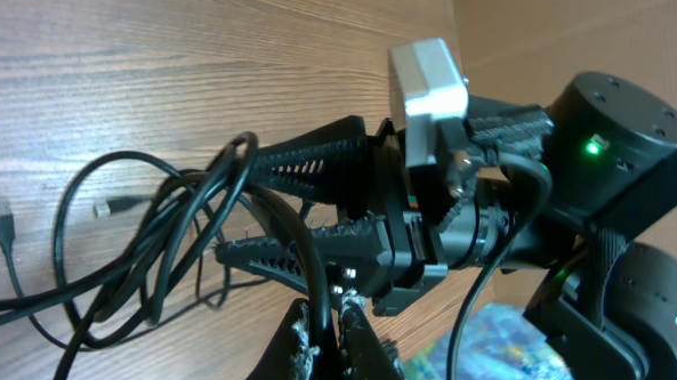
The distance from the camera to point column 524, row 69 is 83 centimetres.
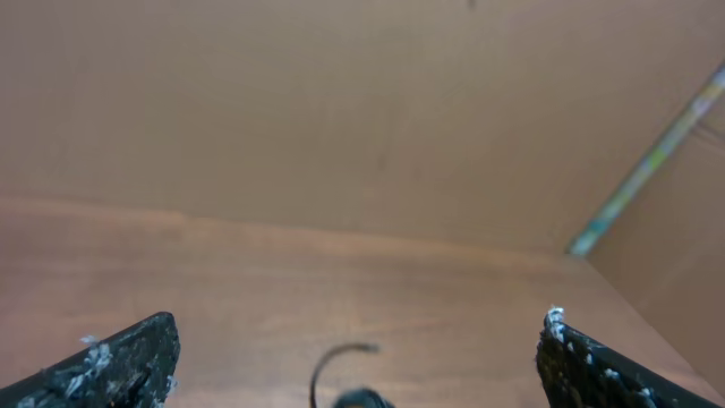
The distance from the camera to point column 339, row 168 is 77 centimetres.
